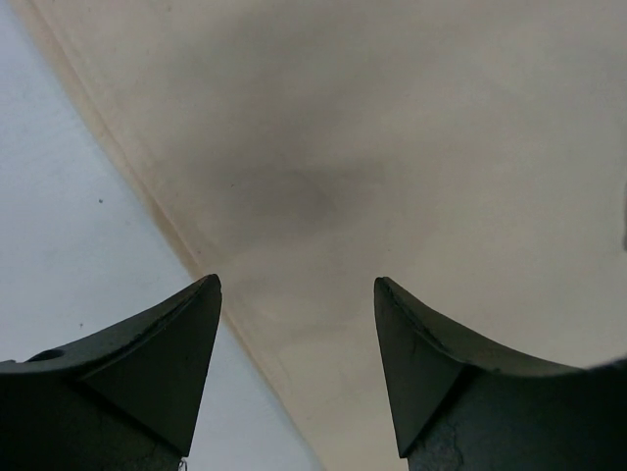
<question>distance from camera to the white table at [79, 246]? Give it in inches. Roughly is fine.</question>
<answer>Maybe 8 inches.</answer>
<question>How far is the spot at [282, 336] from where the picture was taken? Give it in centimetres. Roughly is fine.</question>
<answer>Its depth is about 23 centimetres.</answer>
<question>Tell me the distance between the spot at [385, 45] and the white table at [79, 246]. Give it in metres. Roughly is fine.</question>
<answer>roughly 0.17 metres</answer>
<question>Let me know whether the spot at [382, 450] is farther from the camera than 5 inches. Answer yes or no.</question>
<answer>yes</answer>
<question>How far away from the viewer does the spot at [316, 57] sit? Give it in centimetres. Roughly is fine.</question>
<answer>The depth is 17 centimetres.</answer>
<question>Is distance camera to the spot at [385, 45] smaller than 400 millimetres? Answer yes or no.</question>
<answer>yes</answer>
